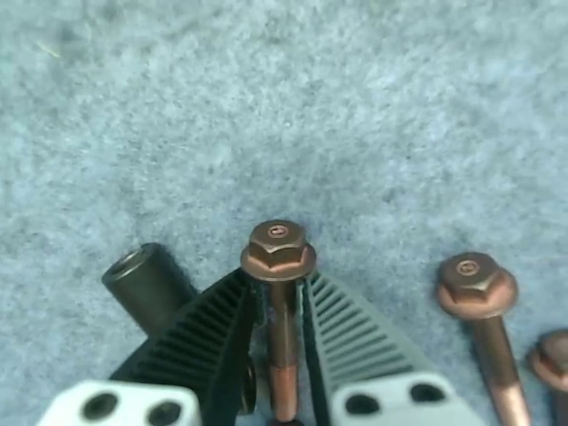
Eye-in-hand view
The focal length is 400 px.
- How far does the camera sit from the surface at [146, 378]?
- approximately 8.2 cm
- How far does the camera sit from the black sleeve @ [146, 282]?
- approximately 10.8 cm
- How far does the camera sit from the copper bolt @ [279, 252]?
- approximately 10.2 cm
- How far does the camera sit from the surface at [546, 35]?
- approximately 9.3 cm
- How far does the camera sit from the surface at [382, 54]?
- approximately 9.6 cm
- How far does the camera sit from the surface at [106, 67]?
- approximately 10.0 cm
